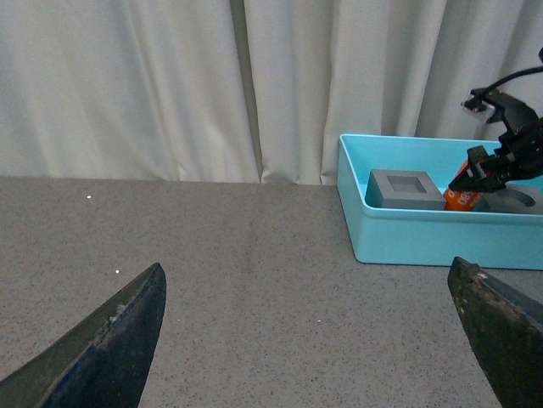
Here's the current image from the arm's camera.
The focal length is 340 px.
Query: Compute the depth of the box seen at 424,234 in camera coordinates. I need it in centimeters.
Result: Around 44.5 cm
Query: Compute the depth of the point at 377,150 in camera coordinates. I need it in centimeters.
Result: Around 63.0 cm
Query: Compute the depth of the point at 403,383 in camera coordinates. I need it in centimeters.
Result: Around 34.1 cm
